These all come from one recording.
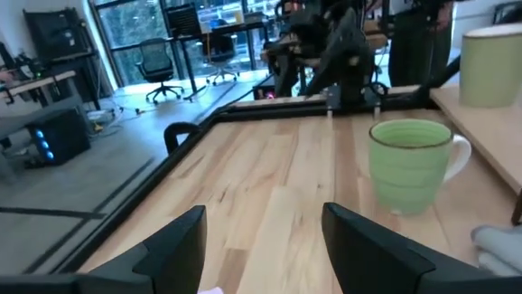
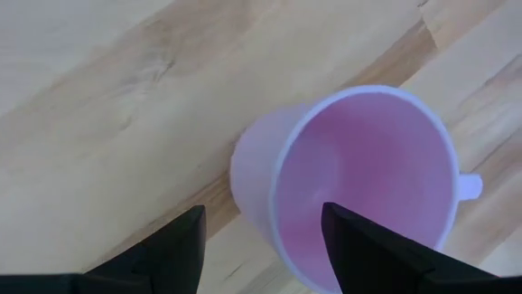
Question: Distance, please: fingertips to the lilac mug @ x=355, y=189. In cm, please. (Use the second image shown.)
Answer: 9.8

